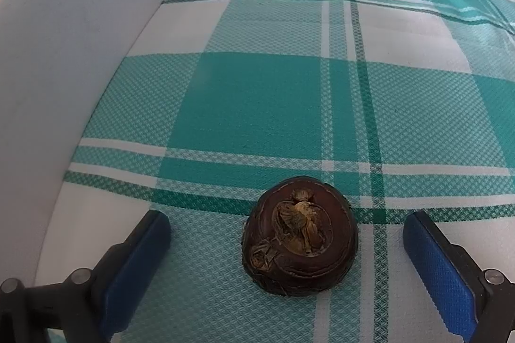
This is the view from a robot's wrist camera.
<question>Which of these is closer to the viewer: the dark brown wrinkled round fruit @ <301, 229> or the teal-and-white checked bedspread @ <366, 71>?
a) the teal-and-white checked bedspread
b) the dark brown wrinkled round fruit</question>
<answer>b) the dark brown wrinkled round fruit</answer>
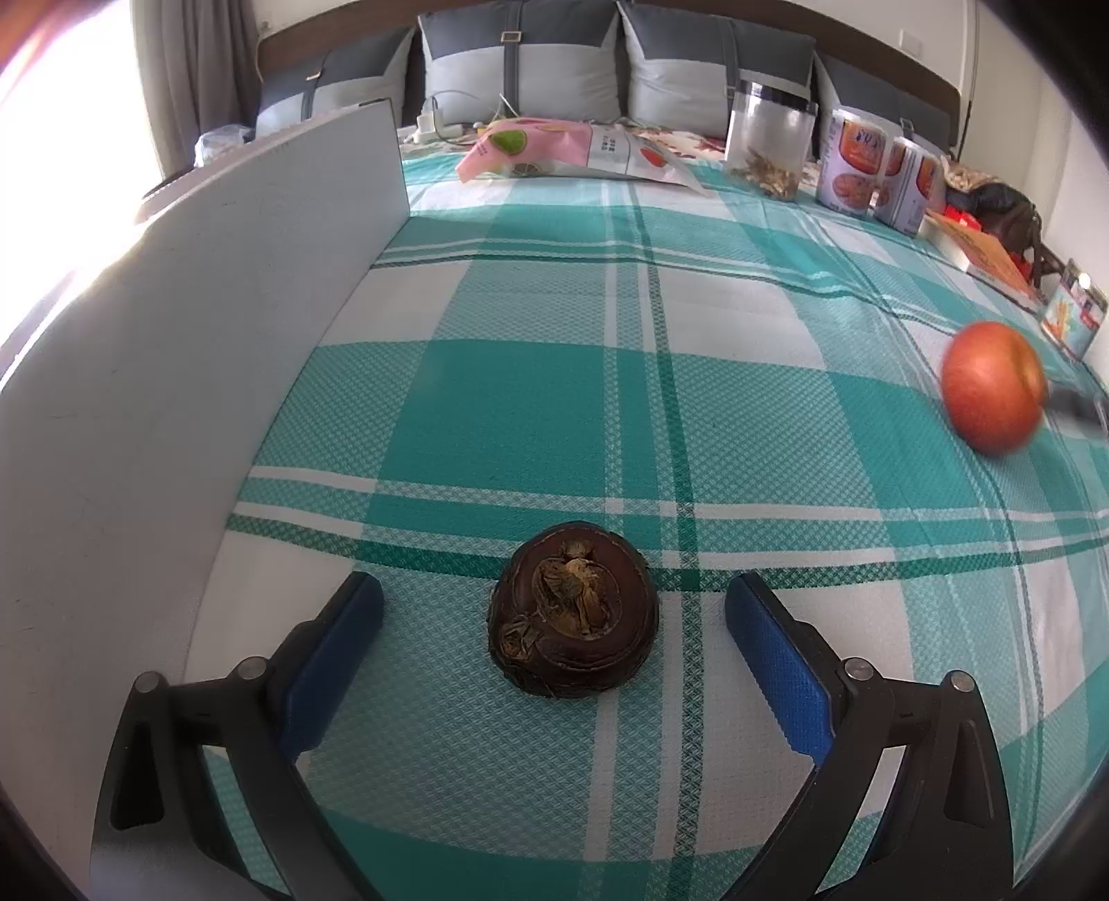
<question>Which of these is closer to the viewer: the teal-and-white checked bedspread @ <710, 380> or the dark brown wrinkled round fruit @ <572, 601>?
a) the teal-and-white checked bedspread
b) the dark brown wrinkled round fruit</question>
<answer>b) the dark brown wrinkled round fruit</answer>
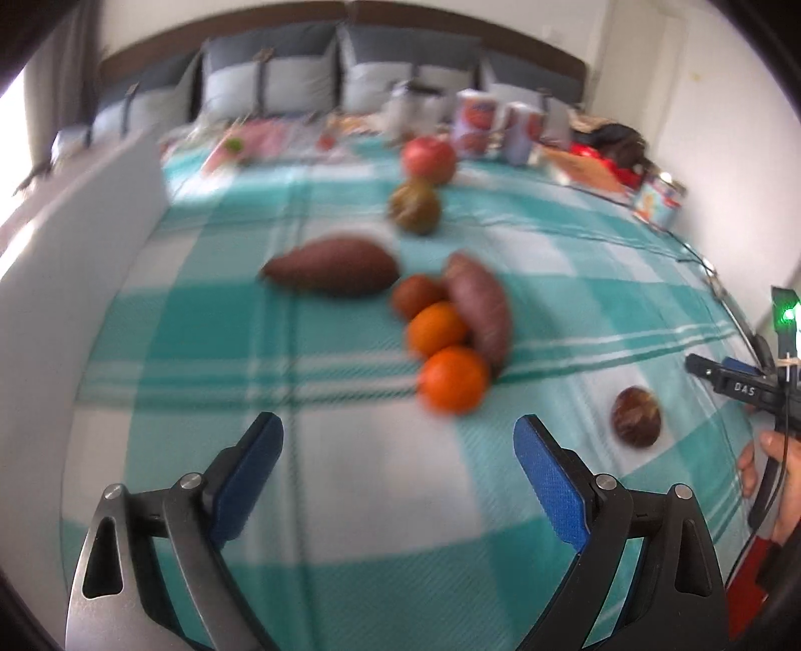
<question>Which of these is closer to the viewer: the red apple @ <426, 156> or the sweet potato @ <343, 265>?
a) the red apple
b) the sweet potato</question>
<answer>b) the sweet potato</answer>
